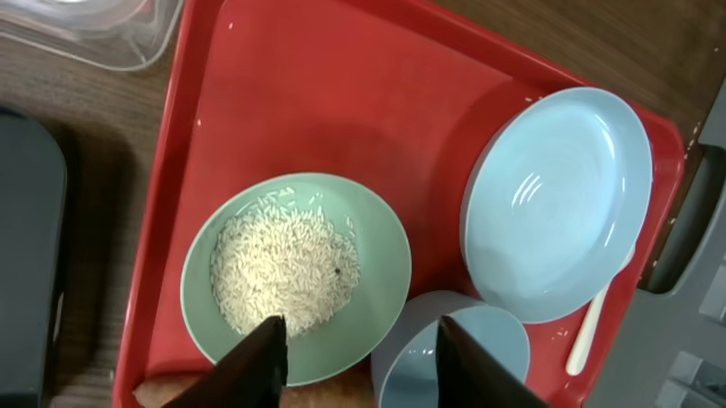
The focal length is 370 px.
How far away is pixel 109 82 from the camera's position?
181mm

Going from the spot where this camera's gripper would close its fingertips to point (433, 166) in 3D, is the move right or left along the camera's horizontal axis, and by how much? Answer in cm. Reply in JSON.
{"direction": "right", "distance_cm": 4.9}

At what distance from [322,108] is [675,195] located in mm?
359

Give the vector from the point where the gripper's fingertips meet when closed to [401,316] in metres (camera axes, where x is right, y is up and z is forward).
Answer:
(0.026, -0.041, 0.150)

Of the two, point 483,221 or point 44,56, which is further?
point 483,221

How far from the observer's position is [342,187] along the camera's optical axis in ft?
0.665

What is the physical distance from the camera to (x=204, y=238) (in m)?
0.182

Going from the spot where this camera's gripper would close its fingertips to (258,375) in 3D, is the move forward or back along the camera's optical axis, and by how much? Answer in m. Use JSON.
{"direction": "back", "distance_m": 0.023}

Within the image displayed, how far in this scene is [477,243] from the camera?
0.907ft

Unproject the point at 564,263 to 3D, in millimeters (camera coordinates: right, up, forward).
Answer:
(175, -51, 319)

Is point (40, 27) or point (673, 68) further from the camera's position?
point (673, 68)

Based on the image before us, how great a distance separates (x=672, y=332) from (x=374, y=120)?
0.347 meters

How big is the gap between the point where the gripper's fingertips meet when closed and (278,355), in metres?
0.021

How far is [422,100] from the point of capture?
0.786 ft

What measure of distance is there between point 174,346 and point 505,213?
0.806ft

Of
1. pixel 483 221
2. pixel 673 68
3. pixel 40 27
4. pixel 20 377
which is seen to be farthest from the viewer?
pixel 673 68

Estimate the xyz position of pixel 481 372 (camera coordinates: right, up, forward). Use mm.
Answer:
(21, -30, 65)

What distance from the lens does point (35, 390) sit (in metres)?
0.201

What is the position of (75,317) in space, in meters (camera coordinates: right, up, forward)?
(-0.159, -0.062, 0.201)

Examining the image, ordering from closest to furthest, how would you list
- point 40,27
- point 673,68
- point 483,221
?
point 40,27
point 483,221
point 673,68

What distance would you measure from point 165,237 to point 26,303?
2.93 inches

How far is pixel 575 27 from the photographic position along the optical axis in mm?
270

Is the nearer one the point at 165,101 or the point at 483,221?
the point at 165,101

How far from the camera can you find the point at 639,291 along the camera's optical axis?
368mm

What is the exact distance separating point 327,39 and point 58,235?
174mm

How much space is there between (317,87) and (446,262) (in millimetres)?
157

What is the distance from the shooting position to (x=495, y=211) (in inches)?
10.95
